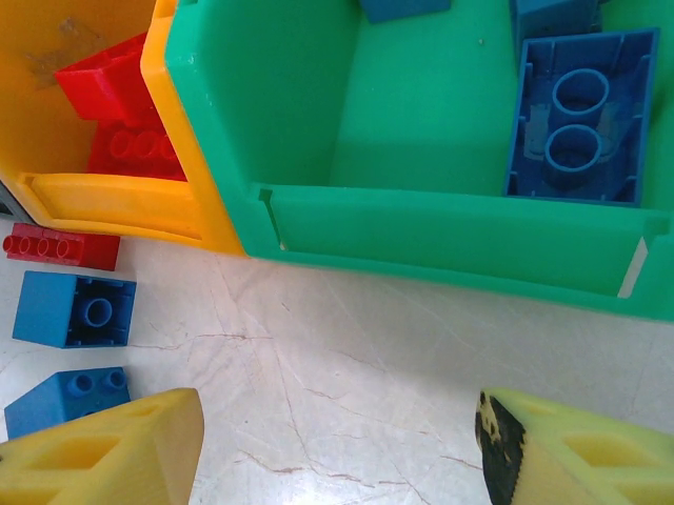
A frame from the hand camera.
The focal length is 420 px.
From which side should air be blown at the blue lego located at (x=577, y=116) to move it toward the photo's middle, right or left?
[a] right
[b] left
a
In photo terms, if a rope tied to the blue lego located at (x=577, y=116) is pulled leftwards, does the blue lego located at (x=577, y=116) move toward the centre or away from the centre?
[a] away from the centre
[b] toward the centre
b
